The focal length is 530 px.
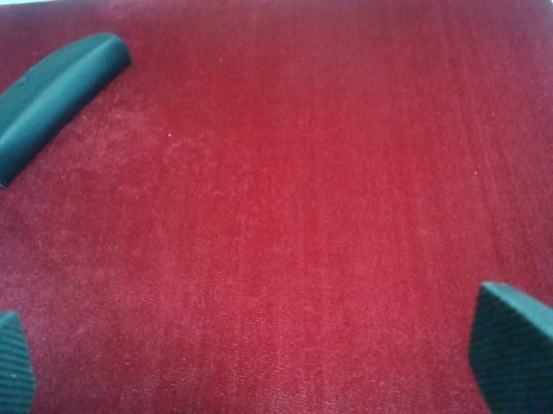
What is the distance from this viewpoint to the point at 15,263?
0.42 meters

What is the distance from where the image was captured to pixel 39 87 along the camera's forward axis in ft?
1.59

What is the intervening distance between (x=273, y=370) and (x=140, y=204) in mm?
182

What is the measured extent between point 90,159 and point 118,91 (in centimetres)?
8.5

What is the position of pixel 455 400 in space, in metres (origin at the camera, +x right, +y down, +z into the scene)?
(0.114, 0.120, 0.350)

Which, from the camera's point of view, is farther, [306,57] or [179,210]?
[306,57]

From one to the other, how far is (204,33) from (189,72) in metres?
0.06

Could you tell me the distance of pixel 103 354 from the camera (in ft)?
1.25

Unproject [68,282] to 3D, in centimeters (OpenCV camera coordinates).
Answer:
(-16.5, 5.0, 41.3)

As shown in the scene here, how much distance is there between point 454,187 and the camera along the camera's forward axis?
0.44 meters

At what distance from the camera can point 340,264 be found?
1.342 feet

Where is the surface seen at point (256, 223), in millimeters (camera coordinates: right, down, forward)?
(-21, 5, 433)

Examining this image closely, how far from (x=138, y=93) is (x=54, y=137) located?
88mm

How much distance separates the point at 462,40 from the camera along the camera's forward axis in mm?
535

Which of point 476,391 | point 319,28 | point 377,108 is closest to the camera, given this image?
point 476,391

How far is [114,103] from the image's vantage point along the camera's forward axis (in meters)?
0.52

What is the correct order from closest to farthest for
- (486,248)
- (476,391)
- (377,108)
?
1. (476,391)
2. (486,248)
3. (377,108)

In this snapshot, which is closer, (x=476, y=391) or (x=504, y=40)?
(x=476, y=391)

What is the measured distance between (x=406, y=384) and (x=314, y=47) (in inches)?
13.50

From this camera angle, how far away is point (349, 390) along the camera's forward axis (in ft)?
1.17

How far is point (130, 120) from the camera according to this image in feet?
1.65

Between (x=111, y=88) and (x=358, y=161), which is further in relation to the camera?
(x=111, y=88)

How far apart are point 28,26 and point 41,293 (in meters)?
0.33
